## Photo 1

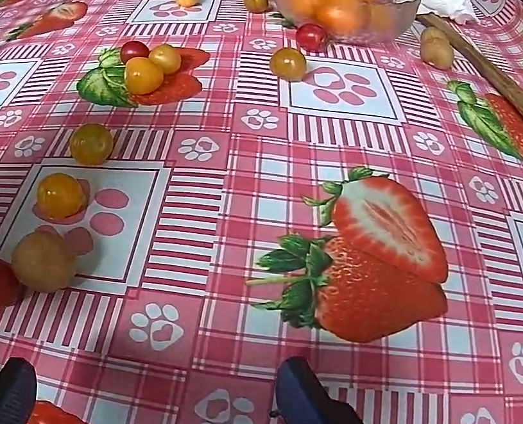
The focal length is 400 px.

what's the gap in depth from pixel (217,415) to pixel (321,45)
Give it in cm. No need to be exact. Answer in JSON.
{"value_cm": 15}
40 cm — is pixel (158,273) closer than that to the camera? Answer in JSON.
{"value": true}
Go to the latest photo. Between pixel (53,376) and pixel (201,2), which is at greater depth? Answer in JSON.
{"value": "pixel (201,2)"}
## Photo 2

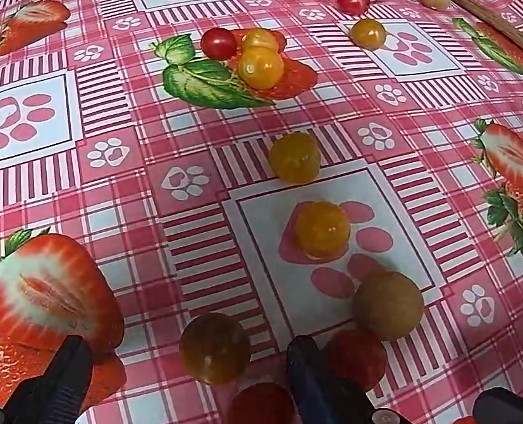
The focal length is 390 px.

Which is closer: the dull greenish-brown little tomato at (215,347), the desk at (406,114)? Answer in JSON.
{"value": "dull greenish-brown little tomato"}
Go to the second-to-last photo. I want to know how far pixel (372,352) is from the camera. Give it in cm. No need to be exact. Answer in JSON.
{"value_cm": 13}
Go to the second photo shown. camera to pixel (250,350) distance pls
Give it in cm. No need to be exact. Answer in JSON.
{"value_cm": 12}
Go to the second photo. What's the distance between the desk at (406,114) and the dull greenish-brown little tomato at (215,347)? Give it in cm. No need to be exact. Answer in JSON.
{"value_cm": 16}
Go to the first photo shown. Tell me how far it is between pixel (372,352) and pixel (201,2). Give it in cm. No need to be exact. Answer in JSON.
{"value_cm": 33}
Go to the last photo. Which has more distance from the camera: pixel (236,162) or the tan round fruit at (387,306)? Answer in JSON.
{"value": "pixel (236,162)"}
